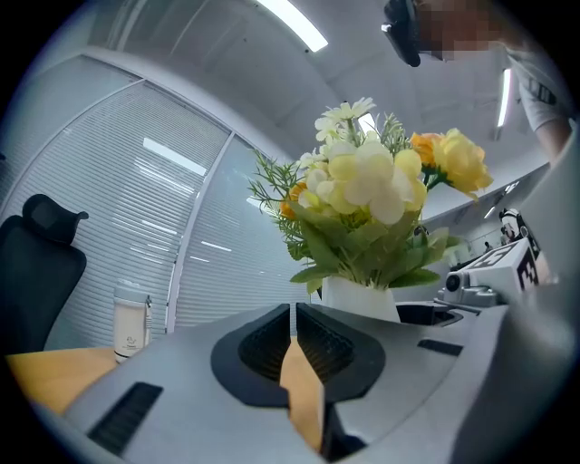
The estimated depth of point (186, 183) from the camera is 666 millimeters.
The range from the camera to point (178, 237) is 562 millimeters.
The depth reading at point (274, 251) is 1065 millimeters.
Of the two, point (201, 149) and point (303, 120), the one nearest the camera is point (201, 149).
